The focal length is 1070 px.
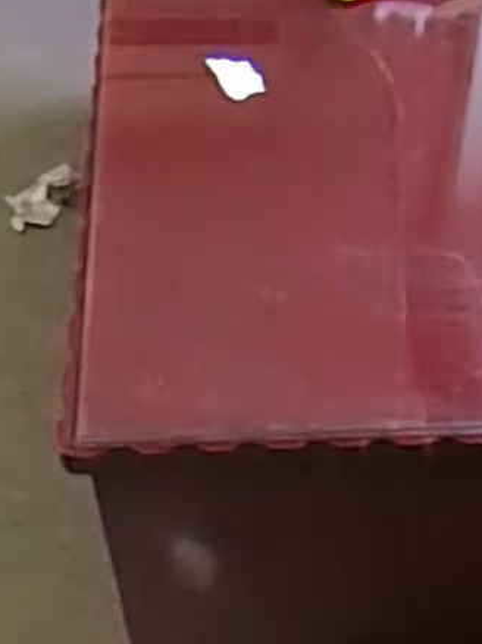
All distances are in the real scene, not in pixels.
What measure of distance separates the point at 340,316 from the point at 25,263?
106.6cm

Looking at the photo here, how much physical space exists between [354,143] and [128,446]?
296mm

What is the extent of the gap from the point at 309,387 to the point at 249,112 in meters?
0.270

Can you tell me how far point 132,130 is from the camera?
0.873m

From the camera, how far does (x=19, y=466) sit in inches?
58.99

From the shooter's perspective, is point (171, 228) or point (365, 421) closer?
point (365, 421)

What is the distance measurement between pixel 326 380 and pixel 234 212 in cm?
17.4

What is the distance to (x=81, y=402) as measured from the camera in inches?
26.80

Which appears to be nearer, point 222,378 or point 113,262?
point 222,378

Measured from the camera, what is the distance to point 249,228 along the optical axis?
78.1 cm

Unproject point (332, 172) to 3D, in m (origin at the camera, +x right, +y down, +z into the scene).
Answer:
(0.069, -0.112, 0.794)

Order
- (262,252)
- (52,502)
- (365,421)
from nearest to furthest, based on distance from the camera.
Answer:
(365,421), (262,252), (52,502)

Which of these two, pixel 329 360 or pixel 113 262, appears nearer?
pixel 329 360

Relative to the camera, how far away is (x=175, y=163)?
83.5cm

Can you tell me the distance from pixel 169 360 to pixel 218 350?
0.032m

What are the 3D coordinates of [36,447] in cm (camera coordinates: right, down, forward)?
(-28.7, 17.4, 151.9)

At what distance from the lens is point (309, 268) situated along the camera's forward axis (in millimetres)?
749

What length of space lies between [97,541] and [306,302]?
2.535 ft

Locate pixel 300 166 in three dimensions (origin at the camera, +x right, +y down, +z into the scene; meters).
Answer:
(0.045, -0.118, 0.806)

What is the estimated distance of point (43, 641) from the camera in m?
1.363

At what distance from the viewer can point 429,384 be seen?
0.684 metres

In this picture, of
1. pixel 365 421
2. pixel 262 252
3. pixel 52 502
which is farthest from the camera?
pixel 52 502

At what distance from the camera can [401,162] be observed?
79.7 centimetres
